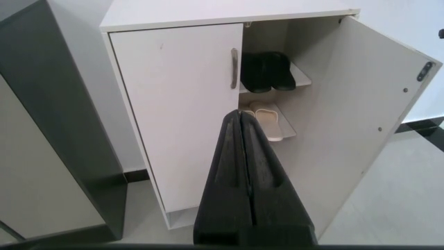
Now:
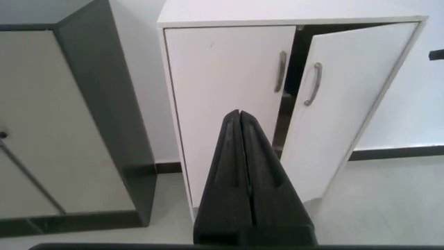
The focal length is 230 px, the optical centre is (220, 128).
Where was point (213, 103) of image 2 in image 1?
[171, 105]
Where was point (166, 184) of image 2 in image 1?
[138, 192]
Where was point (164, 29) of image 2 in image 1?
[109, 33]
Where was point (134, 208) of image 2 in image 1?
[104, 222]
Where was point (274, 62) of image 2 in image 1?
[226, 59]
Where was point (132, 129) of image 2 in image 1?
[93, 140]
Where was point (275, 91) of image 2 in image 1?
[232, 87]
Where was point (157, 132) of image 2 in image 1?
[121, 141]
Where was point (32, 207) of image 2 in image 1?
out of view
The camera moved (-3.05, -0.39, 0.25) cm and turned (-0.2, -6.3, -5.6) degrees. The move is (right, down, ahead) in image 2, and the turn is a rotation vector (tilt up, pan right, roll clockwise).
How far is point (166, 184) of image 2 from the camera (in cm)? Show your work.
Same point in image 1: (138, 192)
Lens distortion: small
With the camera's turn undone = (138, 192) rotated by (0.2, 6.3, 5.6) degrees = (160, 182)
Parallax in x = 160 - 166 = -6 px, too small to triangulate
Estimated depth ≈ 102.6 cm
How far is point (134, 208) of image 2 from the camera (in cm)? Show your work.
Same point in image 1: (104, 222)
Lens distortion: small
With the camera's turn undone = (104, 222) rotated by (0.2, 6.3, 5.6) degrees = (126, 207)
Parallax in x = 126 - 134 = -8 px, too small to triangulate
Estimated depth ≈ 78.0 cm
